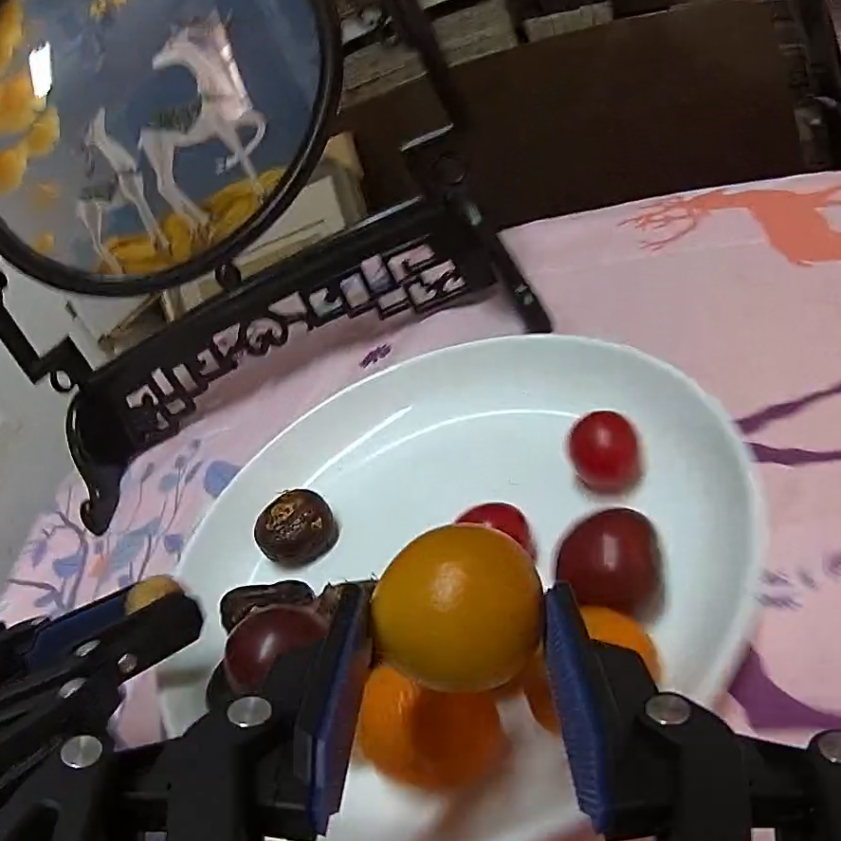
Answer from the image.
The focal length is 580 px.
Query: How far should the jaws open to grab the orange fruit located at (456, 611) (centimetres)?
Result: Something like 3.5 centimeters.
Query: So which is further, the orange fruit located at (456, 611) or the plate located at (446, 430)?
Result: The plate, I'd say.
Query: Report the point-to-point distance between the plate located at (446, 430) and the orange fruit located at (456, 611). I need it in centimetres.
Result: Around 19.8 centimeters.
